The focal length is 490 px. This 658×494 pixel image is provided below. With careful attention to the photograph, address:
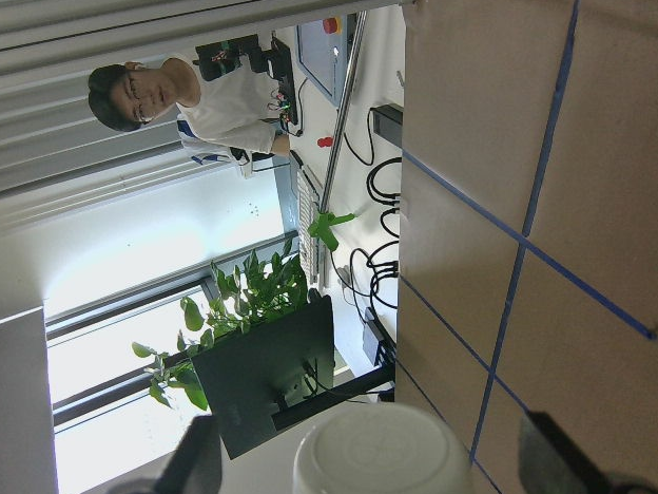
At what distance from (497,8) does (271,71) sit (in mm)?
804

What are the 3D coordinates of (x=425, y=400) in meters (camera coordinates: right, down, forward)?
(0.189, 0.301, 0.955)

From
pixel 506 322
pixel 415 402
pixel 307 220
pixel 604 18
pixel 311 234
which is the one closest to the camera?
pixel 604 18

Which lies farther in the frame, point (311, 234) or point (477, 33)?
point (311, 234)

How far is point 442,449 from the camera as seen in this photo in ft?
0.511

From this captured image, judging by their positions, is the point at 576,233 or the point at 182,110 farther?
the point at 182,110

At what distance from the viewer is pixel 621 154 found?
0.392 metres

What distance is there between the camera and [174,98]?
143.3 cm

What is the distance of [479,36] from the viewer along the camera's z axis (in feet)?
1.597

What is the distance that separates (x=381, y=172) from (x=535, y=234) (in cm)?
40.9

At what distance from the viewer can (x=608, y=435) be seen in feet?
1.713

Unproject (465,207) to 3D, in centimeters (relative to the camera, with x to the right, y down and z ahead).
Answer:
(17.2, -5.0, 61.1)

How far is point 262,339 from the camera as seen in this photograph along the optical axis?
1.014m

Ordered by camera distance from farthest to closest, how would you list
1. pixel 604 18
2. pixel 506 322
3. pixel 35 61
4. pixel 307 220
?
pixel 307 220
pixel 506 322
pixel 35 61
pixel 604 18

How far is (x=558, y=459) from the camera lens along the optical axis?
12.0cm

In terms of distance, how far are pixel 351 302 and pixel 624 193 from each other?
971 millimetres

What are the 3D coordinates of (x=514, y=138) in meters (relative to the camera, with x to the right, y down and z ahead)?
(0.188, -0.110, 0.494)

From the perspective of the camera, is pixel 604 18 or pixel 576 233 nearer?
pixel 604 18

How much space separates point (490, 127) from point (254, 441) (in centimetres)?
96.4

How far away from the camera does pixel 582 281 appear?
0.478 m

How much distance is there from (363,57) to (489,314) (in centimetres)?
48.5

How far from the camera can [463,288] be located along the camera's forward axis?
682 mm

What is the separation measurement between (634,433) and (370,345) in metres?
0.812
